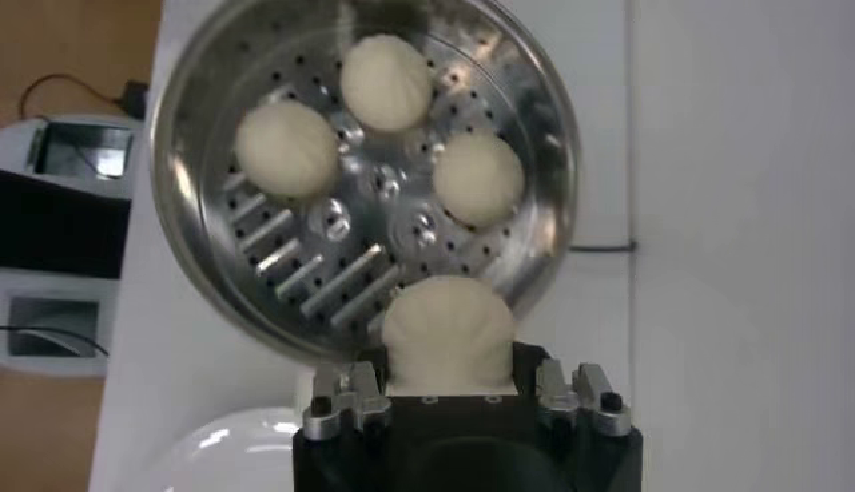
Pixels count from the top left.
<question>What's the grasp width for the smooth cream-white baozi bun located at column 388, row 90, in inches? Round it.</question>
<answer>3</answer>
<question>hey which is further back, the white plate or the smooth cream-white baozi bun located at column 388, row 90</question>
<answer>white plate</answer>
